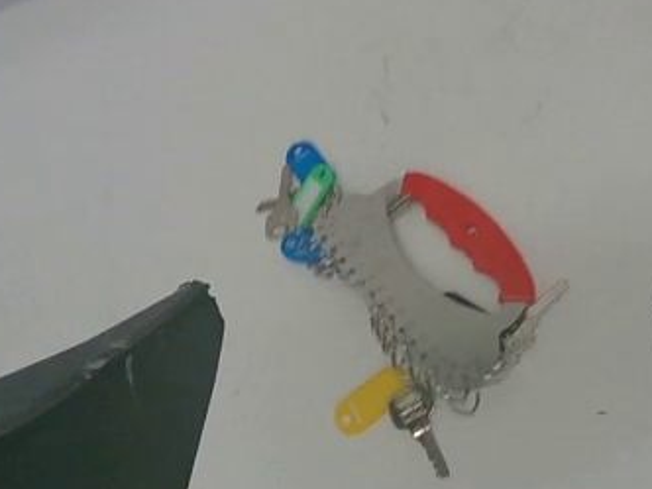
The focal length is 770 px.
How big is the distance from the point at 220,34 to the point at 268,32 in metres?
0.043

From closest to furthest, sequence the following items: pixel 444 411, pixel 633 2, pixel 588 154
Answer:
pixel 444 411
pixel 588 154
pixel 633 2

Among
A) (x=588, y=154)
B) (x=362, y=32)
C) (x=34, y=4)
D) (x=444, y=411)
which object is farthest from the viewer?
(x=34, y=4)

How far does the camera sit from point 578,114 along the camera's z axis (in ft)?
1.480

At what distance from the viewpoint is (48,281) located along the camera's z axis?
57.3 cm

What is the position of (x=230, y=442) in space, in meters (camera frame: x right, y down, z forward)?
(-0.053, 0.113, 0.458)

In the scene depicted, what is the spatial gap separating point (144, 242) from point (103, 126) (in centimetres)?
12.5

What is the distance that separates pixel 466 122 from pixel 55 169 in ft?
1.073

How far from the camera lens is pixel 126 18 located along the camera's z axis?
2.218 ft

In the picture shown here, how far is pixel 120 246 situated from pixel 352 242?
17.8 centimetres

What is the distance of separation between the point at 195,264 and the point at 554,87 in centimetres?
26.1

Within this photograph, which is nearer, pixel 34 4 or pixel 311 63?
pixel 311 63

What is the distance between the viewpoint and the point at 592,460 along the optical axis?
36.7cm

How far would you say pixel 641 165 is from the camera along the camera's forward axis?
1.377 ft

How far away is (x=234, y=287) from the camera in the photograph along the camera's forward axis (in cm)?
50.4

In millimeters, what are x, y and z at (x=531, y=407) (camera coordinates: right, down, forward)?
(107, 85, 391)

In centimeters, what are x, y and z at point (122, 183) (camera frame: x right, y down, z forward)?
(-14.6, -4.5, 58.7)

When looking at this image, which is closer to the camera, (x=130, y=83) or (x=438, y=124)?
(x=438, y=124)

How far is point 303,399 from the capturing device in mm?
450

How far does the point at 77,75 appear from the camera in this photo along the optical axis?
66.7cm

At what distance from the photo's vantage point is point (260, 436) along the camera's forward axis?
17.78 inches

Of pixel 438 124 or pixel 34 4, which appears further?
pixel 34 4

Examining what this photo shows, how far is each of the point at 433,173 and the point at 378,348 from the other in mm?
115
